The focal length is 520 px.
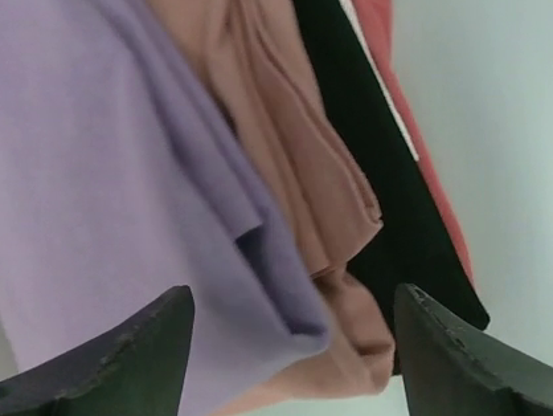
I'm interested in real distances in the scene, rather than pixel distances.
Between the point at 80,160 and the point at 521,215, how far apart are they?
173 millimetres

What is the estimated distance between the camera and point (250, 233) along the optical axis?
0.184 metres

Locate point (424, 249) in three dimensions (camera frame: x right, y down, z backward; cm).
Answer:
(5.5, 1.6, -19.1)

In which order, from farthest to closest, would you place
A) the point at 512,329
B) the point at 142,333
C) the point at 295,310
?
the point at 512,329 > the point at 295,310 > the point at 142,333

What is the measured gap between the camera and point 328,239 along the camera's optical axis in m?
0.181

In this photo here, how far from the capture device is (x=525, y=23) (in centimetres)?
19.3

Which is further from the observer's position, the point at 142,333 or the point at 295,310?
the point at 295,310

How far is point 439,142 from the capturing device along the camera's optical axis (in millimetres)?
217

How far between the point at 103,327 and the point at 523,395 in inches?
6.75

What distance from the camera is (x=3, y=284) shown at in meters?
0.235

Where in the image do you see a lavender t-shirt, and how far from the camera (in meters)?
(69, 154), 0.198 meters

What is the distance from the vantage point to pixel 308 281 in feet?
0.588

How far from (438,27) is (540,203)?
81mm

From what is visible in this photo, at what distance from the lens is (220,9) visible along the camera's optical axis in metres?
0.187

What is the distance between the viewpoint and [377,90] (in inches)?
7.56

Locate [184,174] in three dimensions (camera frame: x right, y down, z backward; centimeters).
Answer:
(-3.3, -1.2, -18.7)

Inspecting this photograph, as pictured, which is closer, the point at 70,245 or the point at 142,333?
the point at 142,333

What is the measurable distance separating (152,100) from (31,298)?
105mm
